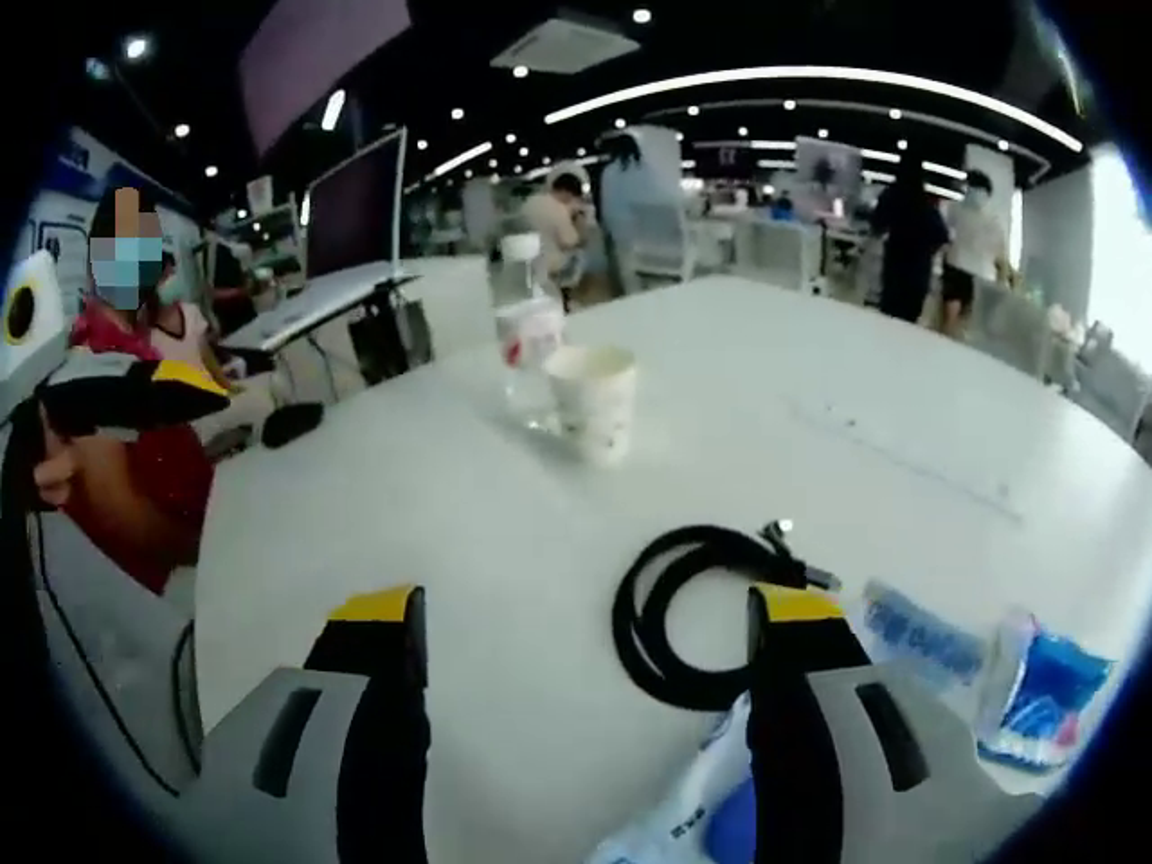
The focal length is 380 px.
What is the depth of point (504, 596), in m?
0.202
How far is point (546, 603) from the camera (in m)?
0.197
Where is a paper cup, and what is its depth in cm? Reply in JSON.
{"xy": [573, 364], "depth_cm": 29.9}
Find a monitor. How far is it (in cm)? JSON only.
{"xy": [353, 198], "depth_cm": 47.9}
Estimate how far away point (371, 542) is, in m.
0.240
